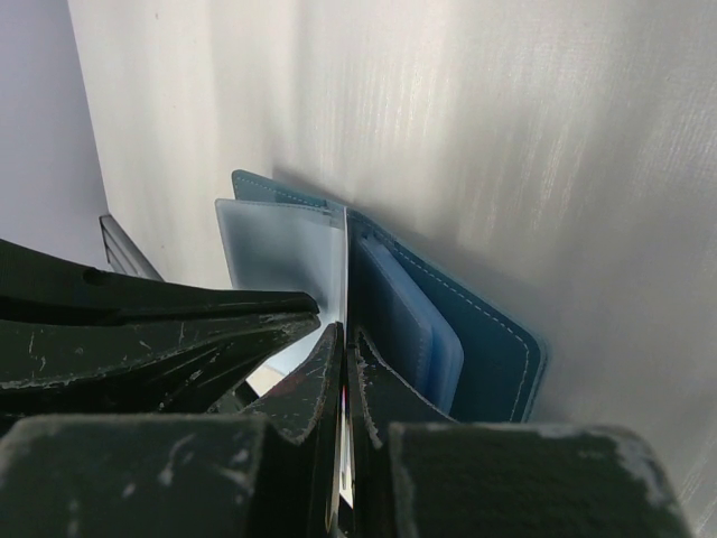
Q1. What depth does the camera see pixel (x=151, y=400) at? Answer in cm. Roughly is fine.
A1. 16 cm

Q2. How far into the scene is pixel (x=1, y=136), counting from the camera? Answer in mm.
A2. 526 mm

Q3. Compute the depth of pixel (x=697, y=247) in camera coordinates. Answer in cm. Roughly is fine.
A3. 8 cm

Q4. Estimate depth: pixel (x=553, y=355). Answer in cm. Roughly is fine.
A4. 11 cm

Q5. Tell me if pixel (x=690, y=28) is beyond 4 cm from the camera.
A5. yep

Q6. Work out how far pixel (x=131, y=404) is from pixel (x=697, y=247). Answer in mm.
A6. 174 mm

